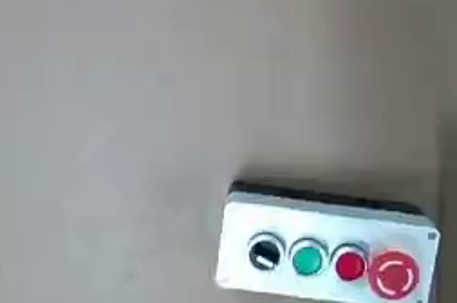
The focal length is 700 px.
Prompt: Let's figure out how wide the red mushroom stop button at (392, 275) is. In mm, please. No need to be exact. Reply in plain English.
Response: About 37 mm, judging by the image.

